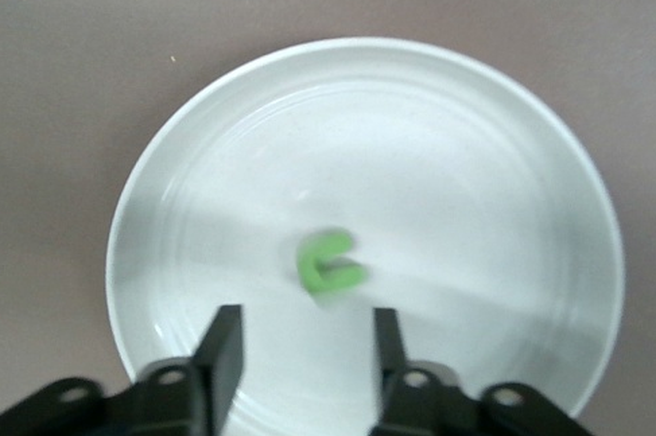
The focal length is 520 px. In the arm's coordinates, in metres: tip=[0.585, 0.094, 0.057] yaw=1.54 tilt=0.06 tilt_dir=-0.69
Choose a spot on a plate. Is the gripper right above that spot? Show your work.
Plate: at (473, 206)
Where the gripper would land: (321, 271)
Offset right in the picture: about 0.063 m
Offset up in the picture: about 0.027 m
Picture right, in the arm's axes = (cos(yaw), sin(yaw)) = (cos(1.54), sin(1.54)) = (0.031, 1.000)
Picture up, in the arm's axes = (-sin(yaw), cos(yaw)) = (-1.000, 0.031)
Move = offset right * picture right + offset up * picture up = 0.063 * (0.031, 1.000) + 0.027 * (-1.000, 0.031) = (-0.025, 0.064) m
New position = tip + move = (0.585, 0.094) + (-0.025, 0.064) = (0.560, 0.158) m
Distance to move = sqrt((-0.025)^2 + 0.064^2) = 0.069 m
Lined up (within 0.02 m)? 0.069 >= 0.02, so no
